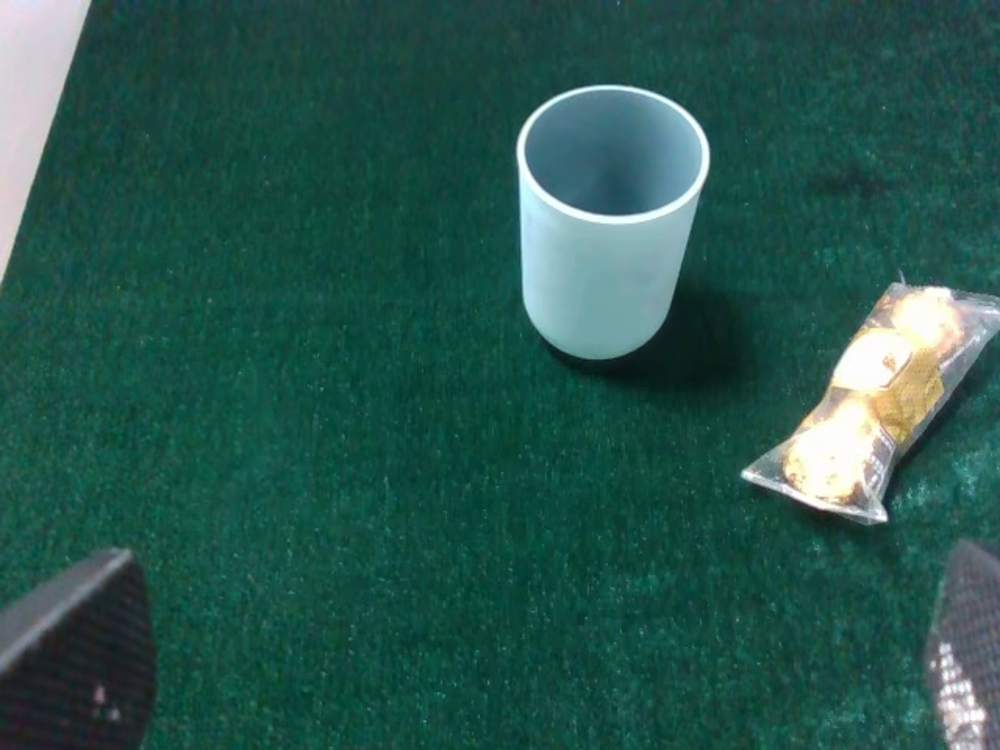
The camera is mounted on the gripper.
width of the cup near x=610, y=217? In centimeters, please. Use a full sentence.
The cup near x=610, y=217 has a width of 7 centimeters.
How far is the packet near x=866, y=407 from where the picture was taken? In centimeters, please. Use a full sentence.
The packet near x=866, y=407 is at a depth of 38 centimeters.
How much does the cup near x=610, y=217 measure along its longest side? In centimeters, please. Use a full sentence.
The estimate for the length of the cup near x=610, y=217 is 11 centimeters.
